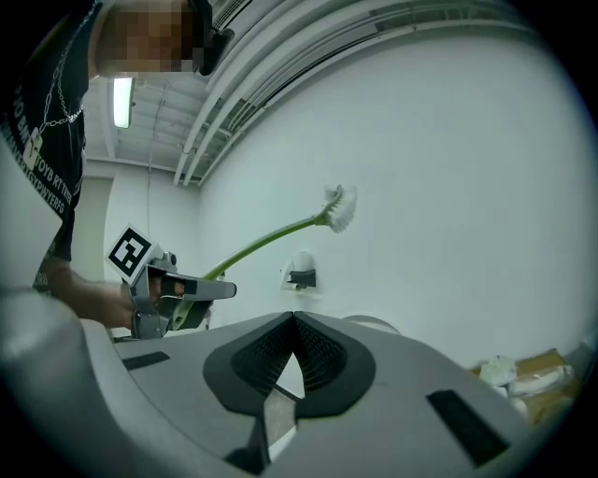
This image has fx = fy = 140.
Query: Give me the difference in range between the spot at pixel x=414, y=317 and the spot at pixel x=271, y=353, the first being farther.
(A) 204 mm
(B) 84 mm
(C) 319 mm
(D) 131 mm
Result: (C) 319 mm
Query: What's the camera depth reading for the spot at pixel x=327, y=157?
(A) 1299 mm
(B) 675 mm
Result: (B) 675 mm
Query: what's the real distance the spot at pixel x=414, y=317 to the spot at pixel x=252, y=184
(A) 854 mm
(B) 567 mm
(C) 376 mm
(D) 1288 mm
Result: (D) 1288 mm
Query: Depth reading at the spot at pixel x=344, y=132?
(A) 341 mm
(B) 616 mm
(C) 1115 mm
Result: (B) 616 mm
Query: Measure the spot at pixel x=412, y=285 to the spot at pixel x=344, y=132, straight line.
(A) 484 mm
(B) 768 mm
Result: (B) 768 mm
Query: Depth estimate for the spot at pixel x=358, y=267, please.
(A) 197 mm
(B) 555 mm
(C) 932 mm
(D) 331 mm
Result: (B) 555 mm
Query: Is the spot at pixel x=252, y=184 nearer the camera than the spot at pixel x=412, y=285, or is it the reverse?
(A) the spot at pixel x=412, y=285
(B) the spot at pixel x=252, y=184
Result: (A) the spot at pixel x=412, y=285
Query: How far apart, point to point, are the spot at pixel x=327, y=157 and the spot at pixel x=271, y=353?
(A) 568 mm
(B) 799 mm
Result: (B) 799 mm
